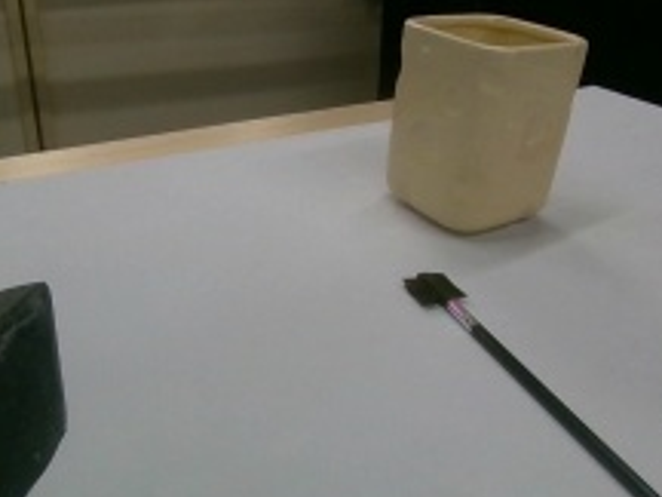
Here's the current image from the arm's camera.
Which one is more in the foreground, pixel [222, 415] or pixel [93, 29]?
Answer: pixel [222, 415]
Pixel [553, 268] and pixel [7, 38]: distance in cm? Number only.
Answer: 133.4
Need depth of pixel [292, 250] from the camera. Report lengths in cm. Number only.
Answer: 36.4
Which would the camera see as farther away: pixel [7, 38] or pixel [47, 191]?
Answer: pixel [7, 38]
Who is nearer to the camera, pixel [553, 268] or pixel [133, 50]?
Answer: pixel [553, 268]
